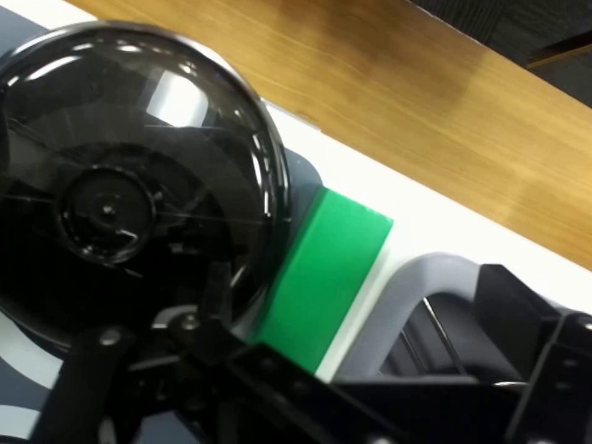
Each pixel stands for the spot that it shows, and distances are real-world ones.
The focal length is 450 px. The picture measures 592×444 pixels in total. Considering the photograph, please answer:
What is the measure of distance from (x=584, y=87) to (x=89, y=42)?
124.6cm

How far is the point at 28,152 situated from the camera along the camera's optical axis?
0.481 feet

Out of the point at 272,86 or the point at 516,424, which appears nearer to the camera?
the point at 516,424

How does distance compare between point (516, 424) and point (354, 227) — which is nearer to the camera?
point (516, 424)

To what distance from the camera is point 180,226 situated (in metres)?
0.16

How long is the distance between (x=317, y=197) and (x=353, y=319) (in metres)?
0.06

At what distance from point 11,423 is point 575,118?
840 mm

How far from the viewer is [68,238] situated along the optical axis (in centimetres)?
15.2

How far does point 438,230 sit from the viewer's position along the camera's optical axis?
18.6 centimetres

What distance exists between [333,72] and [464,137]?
23.3 centimetres

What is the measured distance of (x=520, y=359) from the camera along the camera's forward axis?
0.14 meters

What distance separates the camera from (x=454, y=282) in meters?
0.19

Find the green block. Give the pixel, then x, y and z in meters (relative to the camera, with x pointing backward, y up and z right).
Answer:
[325,278], at (-0.167, -0.021, 0.011)

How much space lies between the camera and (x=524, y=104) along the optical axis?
2.405 feet

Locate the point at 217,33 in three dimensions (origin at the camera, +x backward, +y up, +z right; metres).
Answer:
(-0.636, 0.266, -0.111)

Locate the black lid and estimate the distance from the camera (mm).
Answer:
(117, 153), 150 mm

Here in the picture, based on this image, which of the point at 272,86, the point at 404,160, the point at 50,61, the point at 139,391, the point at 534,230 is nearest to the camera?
the point at 139,391

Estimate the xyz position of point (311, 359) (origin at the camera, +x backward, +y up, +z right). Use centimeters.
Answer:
(-17.2, -5.2, 0.6)

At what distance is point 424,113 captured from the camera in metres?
0.71
